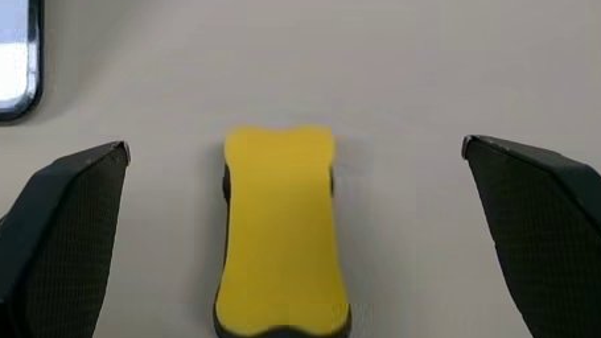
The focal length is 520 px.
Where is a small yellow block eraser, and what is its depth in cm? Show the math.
Position in the image: (283, 234)
Edges: (226, 241), (336, 241)
Span in pixels = 336 − 226 = 110 px
Actual span ≈ 3.3 cm
Depth = focal length × actual span / span in pixels = 520 × 3.3 / 110 = 15.6 cm
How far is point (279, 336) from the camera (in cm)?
14.7
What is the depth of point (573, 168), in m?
0.076
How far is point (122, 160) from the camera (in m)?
0.101
